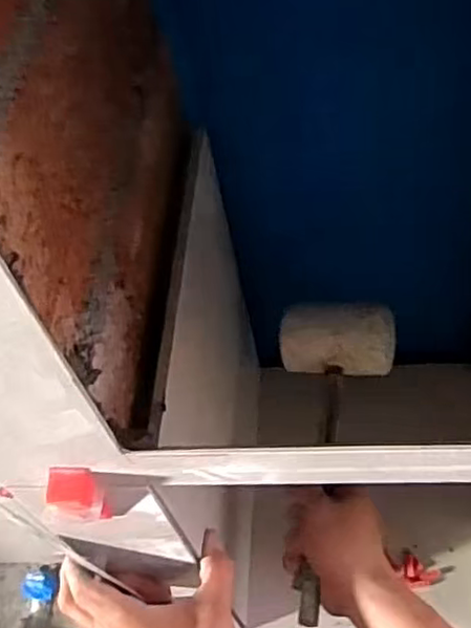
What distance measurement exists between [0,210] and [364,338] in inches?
16.46

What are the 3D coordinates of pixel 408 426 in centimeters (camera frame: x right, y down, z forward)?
(22.1, 14.3, 84.8)

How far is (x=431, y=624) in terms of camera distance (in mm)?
455

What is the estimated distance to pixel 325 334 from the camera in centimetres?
62.5

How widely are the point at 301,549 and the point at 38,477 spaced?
0.246 meters

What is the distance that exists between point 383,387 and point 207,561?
17.17 inches

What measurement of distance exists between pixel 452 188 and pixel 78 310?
17.78 inches

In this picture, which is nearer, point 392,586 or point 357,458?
point 357,458

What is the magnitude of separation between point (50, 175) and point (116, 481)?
0.164 metres

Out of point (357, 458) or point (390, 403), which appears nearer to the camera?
point (357, 458)

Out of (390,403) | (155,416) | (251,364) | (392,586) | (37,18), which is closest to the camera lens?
(37,18)

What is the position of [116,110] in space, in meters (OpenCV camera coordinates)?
(-0.066, -0.115, 0.404)

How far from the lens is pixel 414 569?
26.75 inches

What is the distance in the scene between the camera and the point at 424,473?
33.3 cm

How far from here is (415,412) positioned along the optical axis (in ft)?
2.768

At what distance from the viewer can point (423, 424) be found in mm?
841

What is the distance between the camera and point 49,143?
0.304 meters

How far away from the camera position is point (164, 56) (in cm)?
51.4

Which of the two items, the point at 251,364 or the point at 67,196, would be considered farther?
the point at 251,364

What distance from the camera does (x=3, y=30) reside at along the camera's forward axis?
0.881ft

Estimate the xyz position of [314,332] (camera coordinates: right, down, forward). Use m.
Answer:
(0.074, 0.018, 0.627)

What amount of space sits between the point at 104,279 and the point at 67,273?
1.99 inches

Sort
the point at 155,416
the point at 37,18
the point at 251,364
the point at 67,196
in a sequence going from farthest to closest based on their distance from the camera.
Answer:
the point at 251,364 > the point at 155,416 > the point at 67,196 > the point at 37,18
